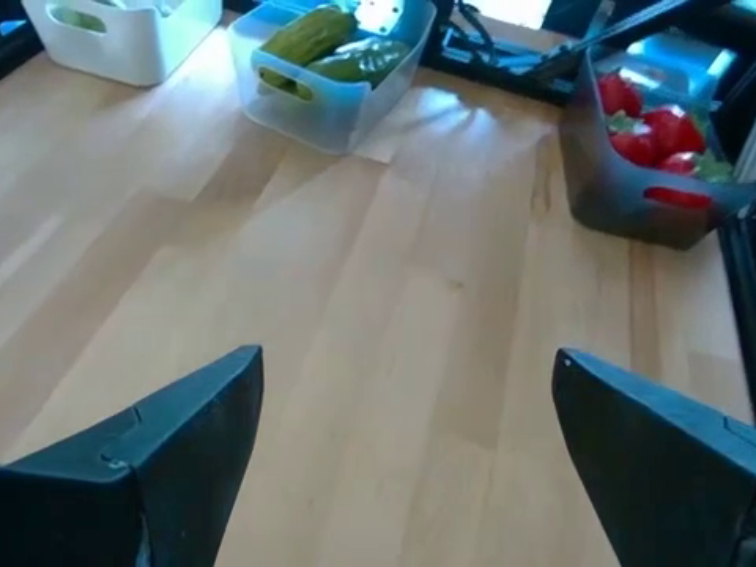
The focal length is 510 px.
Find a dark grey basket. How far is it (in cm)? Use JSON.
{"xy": [613, 207], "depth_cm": 44.9}
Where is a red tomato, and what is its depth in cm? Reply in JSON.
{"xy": [670, 120], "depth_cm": 48.0}
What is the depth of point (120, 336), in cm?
34.9
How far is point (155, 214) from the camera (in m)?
0.415
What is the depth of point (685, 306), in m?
0.436
